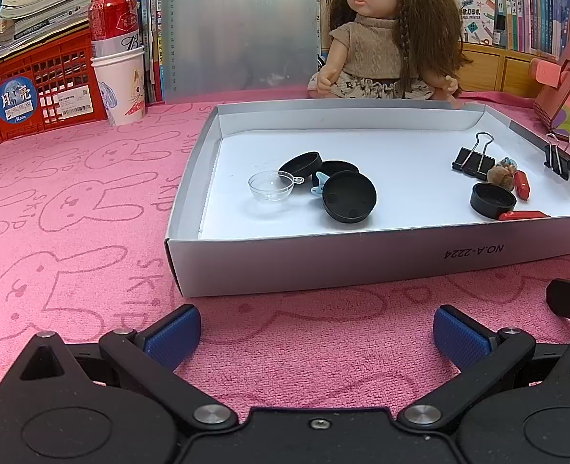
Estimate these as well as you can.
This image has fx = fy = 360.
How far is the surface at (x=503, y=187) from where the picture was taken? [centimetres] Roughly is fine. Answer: 24 centimetres
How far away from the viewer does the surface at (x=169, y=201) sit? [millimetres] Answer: 259 millimetres
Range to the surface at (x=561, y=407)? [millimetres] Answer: 48 millimetres
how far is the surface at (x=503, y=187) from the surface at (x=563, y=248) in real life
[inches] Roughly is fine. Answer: 3 inches
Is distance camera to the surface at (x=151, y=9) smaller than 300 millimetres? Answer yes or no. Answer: No
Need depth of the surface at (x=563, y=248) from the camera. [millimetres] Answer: 178 millimetres
